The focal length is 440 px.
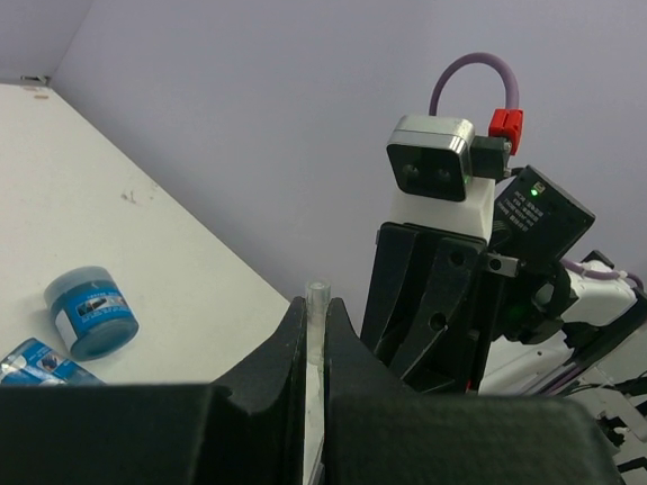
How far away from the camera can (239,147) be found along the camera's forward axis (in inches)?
30.91

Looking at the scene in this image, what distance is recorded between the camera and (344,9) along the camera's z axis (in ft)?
2.274

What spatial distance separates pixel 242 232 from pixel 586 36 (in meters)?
0.632

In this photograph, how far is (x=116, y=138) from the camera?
0.825 m

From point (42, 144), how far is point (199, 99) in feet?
0.839

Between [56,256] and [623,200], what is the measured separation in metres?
0.800

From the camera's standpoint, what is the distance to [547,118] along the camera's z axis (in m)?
0.665

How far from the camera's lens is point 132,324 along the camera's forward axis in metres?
0.438

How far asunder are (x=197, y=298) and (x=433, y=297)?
1.559 ft

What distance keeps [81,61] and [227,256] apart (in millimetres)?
440

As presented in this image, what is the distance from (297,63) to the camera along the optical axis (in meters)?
0.730

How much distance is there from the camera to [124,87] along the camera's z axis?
31.48 inches

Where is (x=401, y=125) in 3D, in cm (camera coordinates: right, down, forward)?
(4.0, -6.0, 22.6)

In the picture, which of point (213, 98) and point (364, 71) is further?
point (213, 98)

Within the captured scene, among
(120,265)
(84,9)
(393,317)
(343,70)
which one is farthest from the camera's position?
(84,9)

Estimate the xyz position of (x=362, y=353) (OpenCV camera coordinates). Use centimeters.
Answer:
(0.9, 2.5, 9.7)

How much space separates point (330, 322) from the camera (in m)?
0.120

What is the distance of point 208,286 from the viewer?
0.663 metres

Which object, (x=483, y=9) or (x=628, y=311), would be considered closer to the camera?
(x=628, y=311)

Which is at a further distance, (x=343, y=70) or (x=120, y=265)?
(x=343, y=70)

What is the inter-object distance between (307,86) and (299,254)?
293mm

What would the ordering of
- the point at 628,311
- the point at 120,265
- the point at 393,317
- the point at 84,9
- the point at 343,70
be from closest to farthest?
the point at 393,317 → the point at 628,311 → the point at 120,265 → the point at 343,70 → the point at 84,9

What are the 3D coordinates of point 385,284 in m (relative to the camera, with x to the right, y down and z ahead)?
(0.033, 0.022, 0.229)
